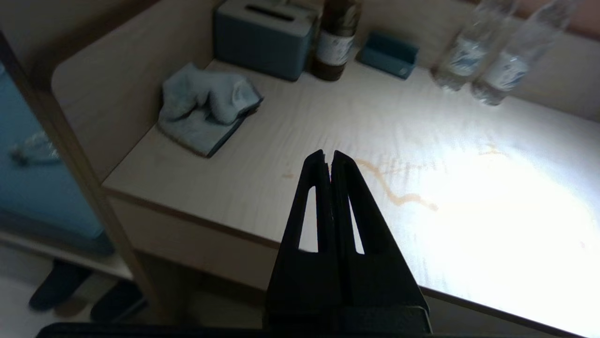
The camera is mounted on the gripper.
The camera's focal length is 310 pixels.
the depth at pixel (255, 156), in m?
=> Around 0.428 metres
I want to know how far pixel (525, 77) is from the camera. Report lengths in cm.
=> Around 64.9 centimetres
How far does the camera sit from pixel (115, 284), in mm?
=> Around 904 millimetres
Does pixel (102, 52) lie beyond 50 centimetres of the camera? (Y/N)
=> N
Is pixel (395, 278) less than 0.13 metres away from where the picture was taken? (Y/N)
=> Y
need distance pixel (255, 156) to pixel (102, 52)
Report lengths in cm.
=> Around 20.9 centimetres
